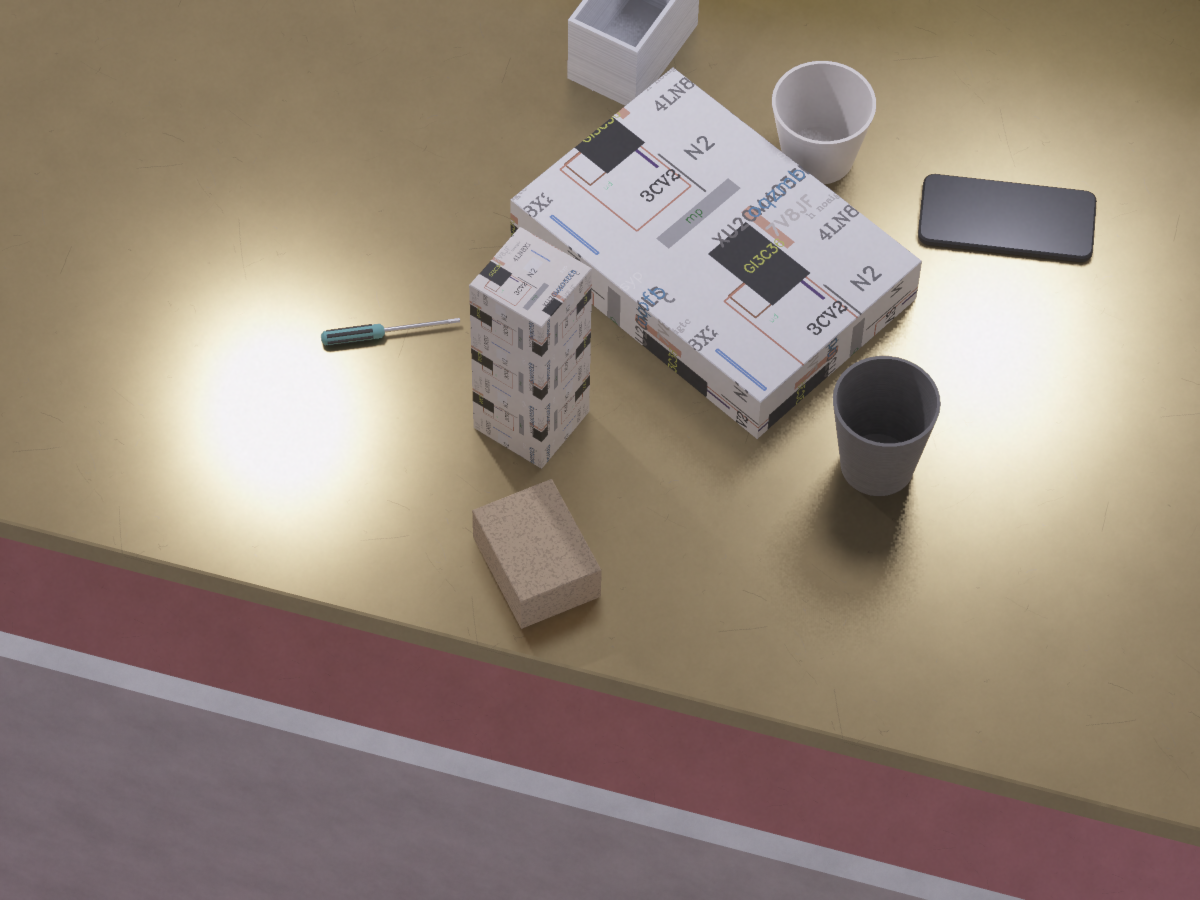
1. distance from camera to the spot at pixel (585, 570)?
around 2.94 metres
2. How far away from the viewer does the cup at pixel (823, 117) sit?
around 3.22 metres
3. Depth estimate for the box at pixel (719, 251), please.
around 3.09 metres
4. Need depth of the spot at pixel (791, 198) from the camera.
around 3.12 metres
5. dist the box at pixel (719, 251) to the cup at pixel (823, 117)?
around 0.20 metres
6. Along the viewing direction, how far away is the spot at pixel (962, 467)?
around 3.05 metres
